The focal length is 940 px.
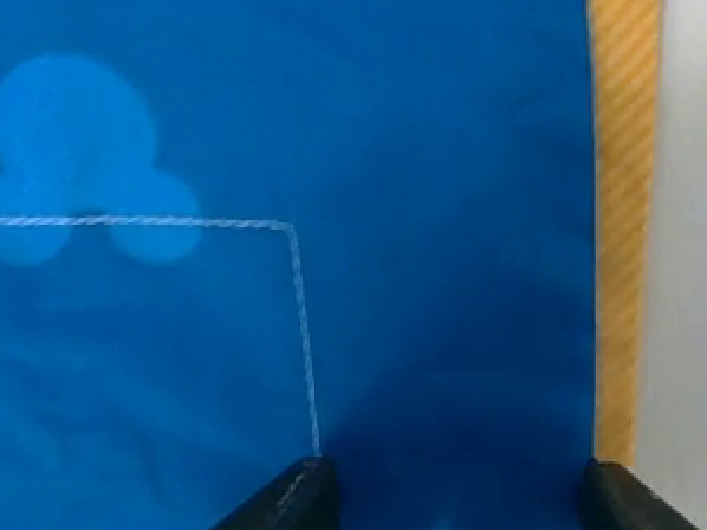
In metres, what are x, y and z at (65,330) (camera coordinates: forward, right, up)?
(0.153, -0.046, -0.011)

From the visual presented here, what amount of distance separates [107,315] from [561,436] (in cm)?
7.5

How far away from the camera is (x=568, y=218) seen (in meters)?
0.142

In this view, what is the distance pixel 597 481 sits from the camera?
128 millimetres

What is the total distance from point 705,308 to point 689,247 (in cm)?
1.0

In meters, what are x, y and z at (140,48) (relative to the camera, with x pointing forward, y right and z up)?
(0.145, -0.031, 0.032)

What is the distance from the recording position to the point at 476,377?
14.7 centimetres

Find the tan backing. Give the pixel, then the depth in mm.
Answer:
(620, 140), 140 mm

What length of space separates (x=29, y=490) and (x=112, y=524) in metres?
0.015

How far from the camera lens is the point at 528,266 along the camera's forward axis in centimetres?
14.4

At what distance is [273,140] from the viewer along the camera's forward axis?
0.476ft

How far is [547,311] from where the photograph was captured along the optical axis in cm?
14.4

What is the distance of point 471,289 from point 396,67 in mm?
35

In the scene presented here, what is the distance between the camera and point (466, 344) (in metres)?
0.147

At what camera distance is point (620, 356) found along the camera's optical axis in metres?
0.145
